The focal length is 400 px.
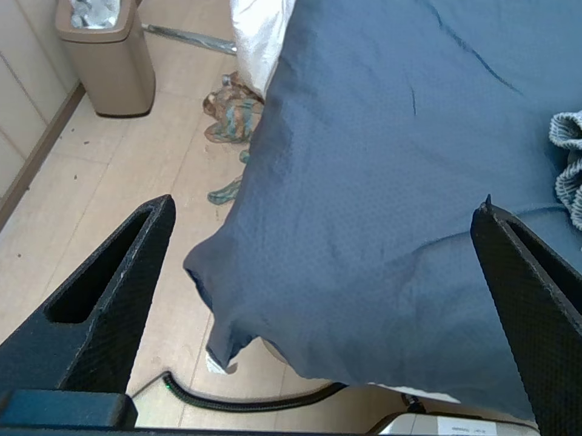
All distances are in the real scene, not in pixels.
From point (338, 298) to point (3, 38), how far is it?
1021 mm

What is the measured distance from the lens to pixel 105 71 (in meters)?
1.07

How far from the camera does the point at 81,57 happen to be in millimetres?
1021

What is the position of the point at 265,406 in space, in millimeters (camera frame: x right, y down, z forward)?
(-58, 431, 889)

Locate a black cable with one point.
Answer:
[243, 406]

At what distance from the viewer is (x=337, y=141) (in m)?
0.43

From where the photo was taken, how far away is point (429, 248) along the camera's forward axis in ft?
1.27

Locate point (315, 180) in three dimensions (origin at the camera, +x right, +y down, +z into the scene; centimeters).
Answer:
(2.5, -3.8, 40.3)

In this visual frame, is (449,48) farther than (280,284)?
Yes

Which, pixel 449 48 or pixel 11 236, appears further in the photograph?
pixel 11 236

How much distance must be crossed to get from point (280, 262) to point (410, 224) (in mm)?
136

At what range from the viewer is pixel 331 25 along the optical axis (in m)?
0.53

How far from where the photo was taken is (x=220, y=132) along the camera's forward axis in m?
1.23

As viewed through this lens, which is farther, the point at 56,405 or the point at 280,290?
the point at 280,290

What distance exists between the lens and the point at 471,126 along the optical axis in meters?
0.47

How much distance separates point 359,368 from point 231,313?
151 millimetres

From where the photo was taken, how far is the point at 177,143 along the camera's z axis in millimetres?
1202

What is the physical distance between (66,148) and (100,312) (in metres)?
1.28
